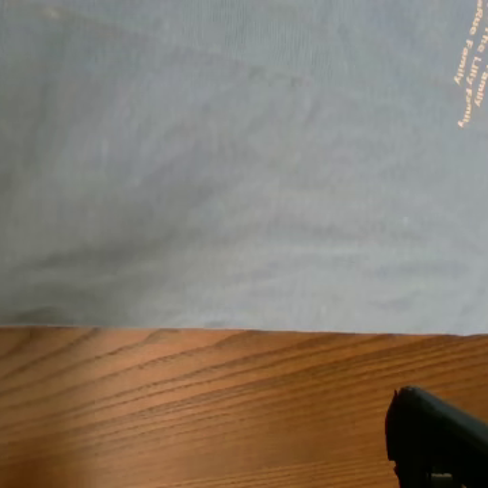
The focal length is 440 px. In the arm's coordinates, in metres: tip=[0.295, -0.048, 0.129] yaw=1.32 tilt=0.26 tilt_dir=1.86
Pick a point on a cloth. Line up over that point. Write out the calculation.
Cloth: at (282, 164)
Going straight down, the gripper lands at: (120, 225)
Offset right in the picture ~ 0.085 m
Offset up in the picture ~ 0.029 m
Picture right, in the arm's axes = (cos(yaw), sin(yaw)) = (cos(1.32), sin(1.32)) = (0.248, 0.969)
Picture up, in the arm's axes = (-sin(yaw), cos(yaw)) = (-0.969, 0.248)
Move = offset right * picture right + offset up * picture up = 0.085 * (0.248, 0.969) + 0.029 * (-0.969, 0.248) = (-0.007, 0.090) m
Goal = tip + move = (0.295, -0.048) + (-0.007, 0.090) = (0.288, 0.042) m
Length of the move = sqrt((-0.007)**2 + 0.090**2) = 0.090 m
Lined up before moving (within 0.02 m)? 0.090 >= 0.02, so no
